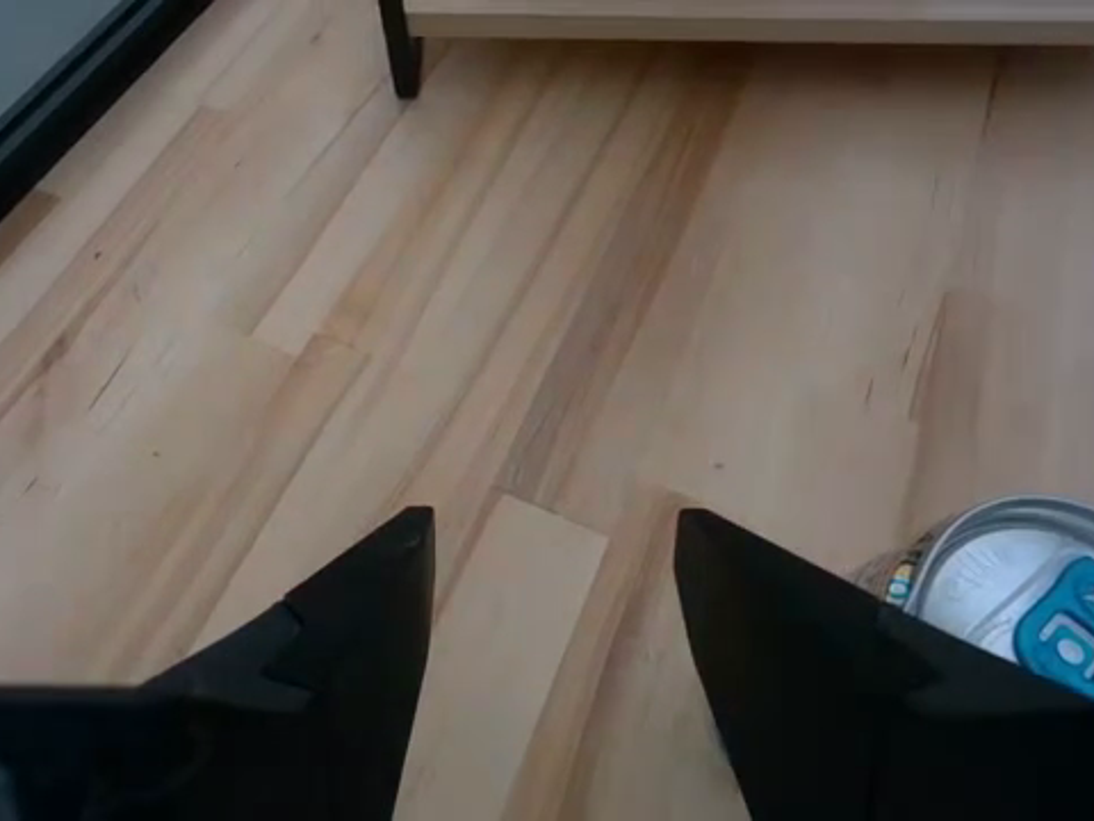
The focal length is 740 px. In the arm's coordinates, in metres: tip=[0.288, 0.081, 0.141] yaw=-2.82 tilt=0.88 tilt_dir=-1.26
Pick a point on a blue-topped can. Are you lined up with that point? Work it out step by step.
Blue-topped can: pixel (1033, 578)
Spot straight below the gripper: (521, 710)
Error right in the image ≈ 0.076 m
Error up in the image ≈ -0.002 m
Image right, in the arm's axes = (cos(yaw), sin(yaw)) = (cos(-2.82), sin(-2.82)) = (-0.949, -0.316)
Image up, in the arm's axes = (-sin(yaw), cos(yaw)) = (0.316, -0.949)
Move = error right × image right + error up × image up = 0.076 × (-0.949, -0.316) + (-0.002) × (0.316, -0.949) = (-0.073, -0.022) m
New position = tip + move = (0.288, 0.081) + (-0.073, -0.022) = (0.215, 0.059) m
Length of the move = √((-0.073)² + (-0.022)²) = 0.076 m
Lined up (within 0.02 m)? 0.076 ≥ 0.02, so no
